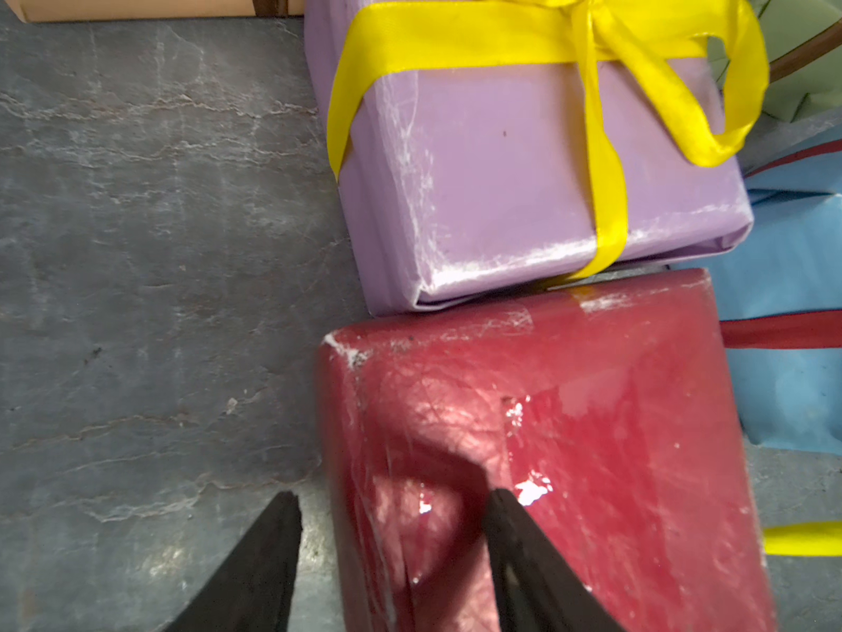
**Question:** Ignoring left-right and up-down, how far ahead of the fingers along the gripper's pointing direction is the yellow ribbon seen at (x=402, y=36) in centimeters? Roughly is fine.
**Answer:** 5 cm

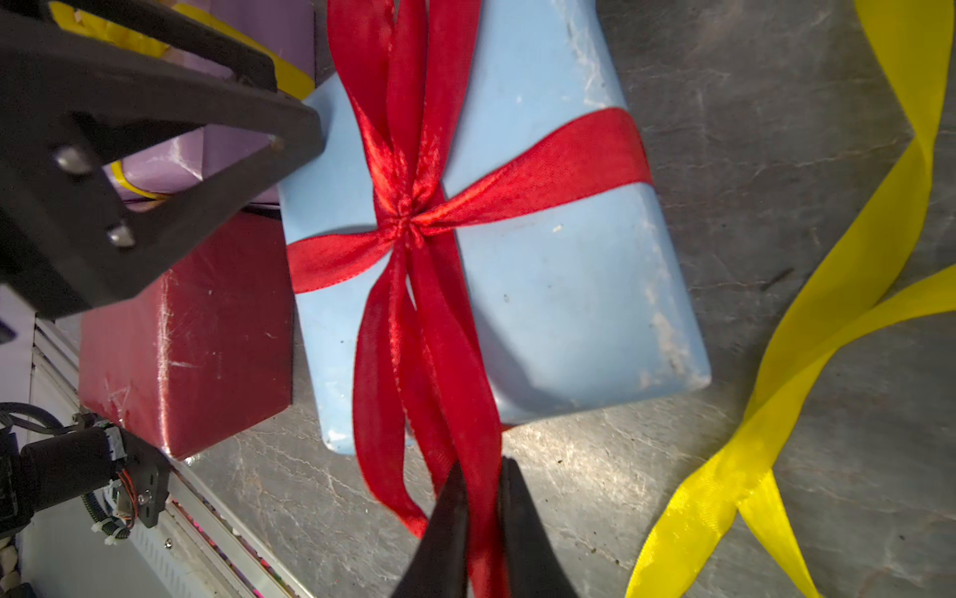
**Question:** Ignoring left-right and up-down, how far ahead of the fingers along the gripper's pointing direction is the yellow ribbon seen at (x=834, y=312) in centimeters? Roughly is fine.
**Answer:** 4 cm

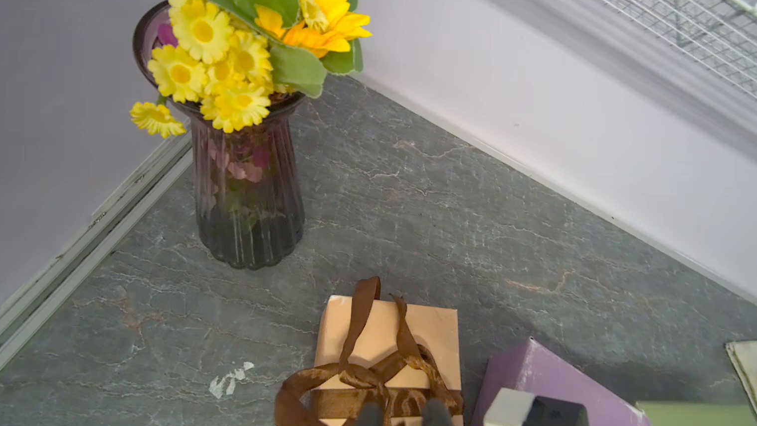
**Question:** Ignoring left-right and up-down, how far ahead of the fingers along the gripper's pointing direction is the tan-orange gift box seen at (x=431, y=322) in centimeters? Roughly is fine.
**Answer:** 19 cm

